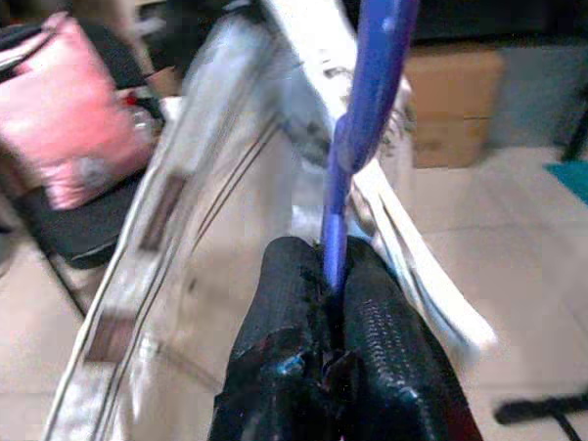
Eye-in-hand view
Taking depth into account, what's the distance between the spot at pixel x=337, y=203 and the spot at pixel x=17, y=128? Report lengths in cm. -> about 98.0cm
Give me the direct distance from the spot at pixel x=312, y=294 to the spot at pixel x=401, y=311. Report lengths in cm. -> about 1.5cm
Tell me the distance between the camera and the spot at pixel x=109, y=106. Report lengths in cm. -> about 91.2cm
